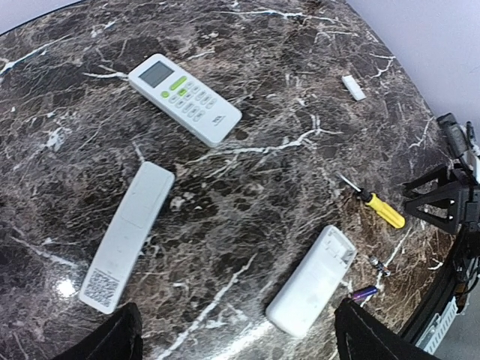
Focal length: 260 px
Input: If a printed copy of the photo were rotated by 180 degrees twice, where would the white remote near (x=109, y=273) be, left or right?
Output: left
Input: If the image were flipped top to bottom before planning, on which side, left or right, would the white remote appear?
Output: left
Input: Would the purple-blue battery near (x=362, y=294) survive a crop that discards everything to the left of the gripper?
Output: yes
Input: Which direction, right or left, would a camera pan that heads away from the purple-blue battery near (x=362, y=294)?
Output: left
